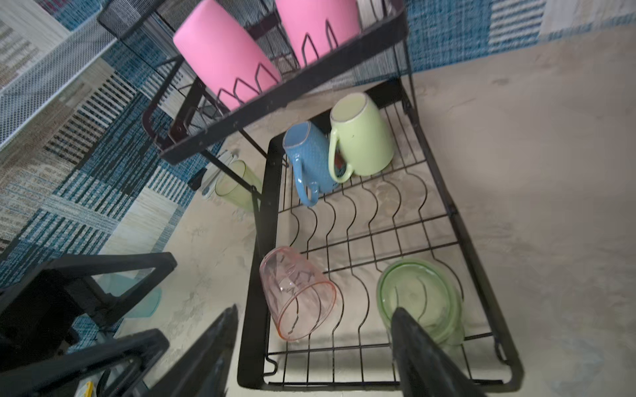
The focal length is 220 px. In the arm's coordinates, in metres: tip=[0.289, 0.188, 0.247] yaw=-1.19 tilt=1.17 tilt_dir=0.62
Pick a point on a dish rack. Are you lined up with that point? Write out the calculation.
Dish rack: at (389, 217)
Where the gripper would land, going straight down: (411, 357)
Gap right in the picture ~ 0.010 m, ignoring height (the point only appears left of the landing spot because of the viewpoint)
Gap up in the picture ~ 0.166 m
Picture right, in the arm's axes = (cos(yaw), sin(yaw)) = (cos(-1.19), sin(-1.19)) = (0.372, -0.928)
Picture up, in the arm's axes = (-sin(yaw), cos(yaw)) = (0.928, 0.372)
Move = gap right * picture right + gap up * picture up = 0.010 * (0.372, -0.928) + 0.166 * (0.928, 0.372) = (0.158, 0.052) m
Target = tip + move = (0.289, 0.188) + (0.158, 0.052) = (0.447, 0.240) m
Distance to move = sqrt(0.158**2 + 0.052**2) = 0.166 m
Lined up (within 0.02 m)? 0.166 >= 0.02, so no
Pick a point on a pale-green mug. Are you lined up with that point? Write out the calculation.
Pale-green mug: at (361, 134)
Where the gripper would land, going straight down: (411, 357)
Gap right in the picture ~ 0.009 m, ignoring height (the point only appears left of the landing spot because of the viewpoint)
Gap up in the picture ~ 0.242 m
Picture right, in the arm's axes = (cos(yaw), sin(yaw)) = (cos(-1.19), sin(-1.19)) = (0.372, -0.928)
Picture up, in the arm's axes = (-sin(yaw), cos(yaw)) = (0.928, 0.372)
Move = gap right * picture right + gap up * picture up = 0.009 * (0.372, -0.928) + 0.242 * (0.928, 0.372) = (0.228, 0.082) m
Target = tip + move = (0.289, 0.188) + (0.228, 0.082) = (0.517, 0.270) m
Distance to move = sqrt(0.228**2 + 0.082**2) = 0.242 m
Lined up (within 0.02 m)? 0.242 >= 0.02, so no
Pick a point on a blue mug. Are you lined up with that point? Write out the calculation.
Blue mug: at (305, 144)
Where the gripper would land, going straight down: (411, 357)
Gap right in the picture ~ -0.072 m
Gap up in the picture ~ 0.246 m
Picture right, in the arm's axes = (cos(yaw), sin(yaw)) = (cos(-1.19), sin(-1.19)) = (0.372, -0.928)
Picture up, in the arm's axes = (-sin(yaw), cos(yaw)) = (0.928, 0.372)
Move = gap right * picture right + gap up * picture up = -0.072 * (0.372, -0.928) + 0.246 * (0.928, 0.372) = (0.202, 0.158) m
Target = tip + move = (0.289, 0.188) + (0.202, 0.158) = (0.491, 0.346) m
Distance to move = sqrt(0.202**2 + 0.158**2) = 0.256 m
Lined up (within 0.02 m)? 0.256 >= 0.02, so no
